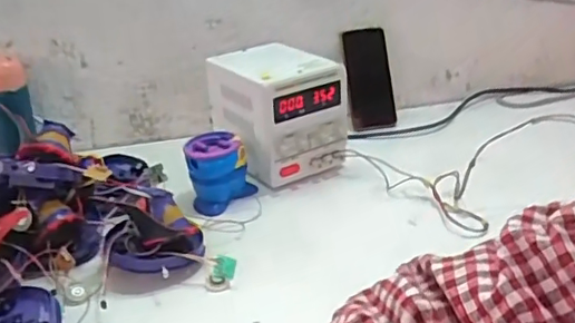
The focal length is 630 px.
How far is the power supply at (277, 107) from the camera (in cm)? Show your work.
Opposite edges: (275, 43), (275, 189)
Actual size ≈ 21.4 cm
Size in pixels = 189 - 43 = 146 px
Distance from the camera = focal length · actual size / size in pixels = 630 · 21.4 / 146 = 92.3 cm
